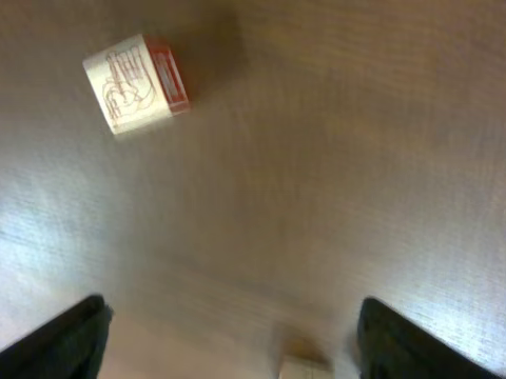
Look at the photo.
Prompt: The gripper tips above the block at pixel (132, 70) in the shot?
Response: no

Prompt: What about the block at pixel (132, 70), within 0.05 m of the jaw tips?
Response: no

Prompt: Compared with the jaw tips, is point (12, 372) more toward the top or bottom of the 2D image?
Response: bottom

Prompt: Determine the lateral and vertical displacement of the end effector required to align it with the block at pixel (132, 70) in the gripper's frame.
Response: 0.042 m to the left, 0.057 m up

